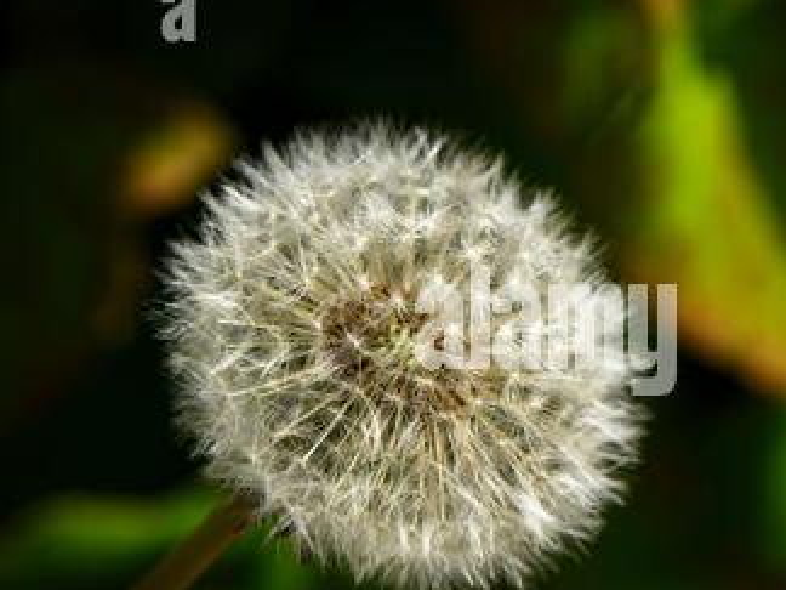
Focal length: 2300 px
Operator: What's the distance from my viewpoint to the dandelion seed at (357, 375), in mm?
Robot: 204 mm
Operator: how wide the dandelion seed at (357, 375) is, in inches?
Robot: 1.8 in
